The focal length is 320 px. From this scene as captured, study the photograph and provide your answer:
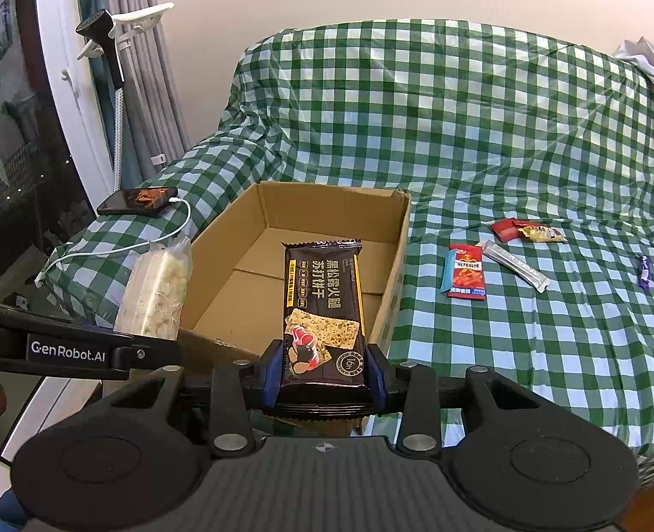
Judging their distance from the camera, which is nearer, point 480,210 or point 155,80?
point 480,210

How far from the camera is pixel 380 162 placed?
29.58 inches

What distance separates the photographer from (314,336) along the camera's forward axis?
141mm

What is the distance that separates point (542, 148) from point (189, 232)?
791 millimetres

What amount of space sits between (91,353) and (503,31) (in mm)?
906

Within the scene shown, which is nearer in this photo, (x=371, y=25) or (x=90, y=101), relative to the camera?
(x=371, y=25)

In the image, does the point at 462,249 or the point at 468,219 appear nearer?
the point at 462,249

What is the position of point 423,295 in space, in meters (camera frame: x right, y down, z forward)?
(0.151, 0.045, 0.487)

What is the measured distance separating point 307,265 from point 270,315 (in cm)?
29.4

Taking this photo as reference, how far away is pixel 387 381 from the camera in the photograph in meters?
0.097

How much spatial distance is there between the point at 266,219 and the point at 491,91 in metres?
0.596

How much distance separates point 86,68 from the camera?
26.96 inches

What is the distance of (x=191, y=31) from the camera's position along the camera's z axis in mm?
813

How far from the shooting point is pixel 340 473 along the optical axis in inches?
1.88

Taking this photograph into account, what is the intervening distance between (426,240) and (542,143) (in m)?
0.412

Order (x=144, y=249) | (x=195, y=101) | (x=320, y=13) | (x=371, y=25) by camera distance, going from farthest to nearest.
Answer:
(x=195, y=101) → (x=320, y=13) → (x=371, y=25) → (x=144, y=249)

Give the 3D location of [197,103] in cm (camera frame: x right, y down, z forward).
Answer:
(-47.1, -59.7, 100.2)

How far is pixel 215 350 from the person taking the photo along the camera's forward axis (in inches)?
11.27

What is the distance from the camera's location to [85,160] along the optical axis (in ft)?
2.939

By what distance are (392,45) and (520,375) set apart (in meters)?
0.731

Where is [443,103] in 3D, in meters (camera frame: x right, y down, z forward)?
(0.274, -0.384, 0.650)

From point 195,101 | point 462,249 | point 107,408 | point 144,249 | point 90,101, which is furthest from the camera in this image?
point 195,101

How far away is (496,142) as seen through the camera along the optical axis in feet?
2.113
